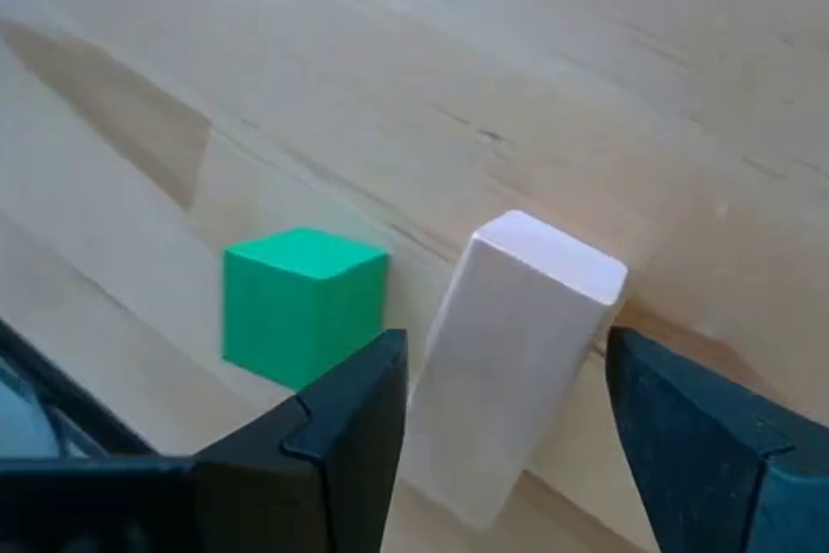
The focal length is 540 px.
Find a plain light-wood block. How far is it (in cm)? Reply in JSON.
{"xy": [538, 283], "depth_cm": 9.9}
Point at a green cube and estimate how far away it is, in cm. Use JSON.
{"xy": [305, 275], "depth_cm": 12.1}
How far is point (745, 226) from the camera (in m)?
0.11
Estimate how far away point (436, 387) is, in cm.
11.3
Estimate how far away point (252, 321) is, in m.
0.13
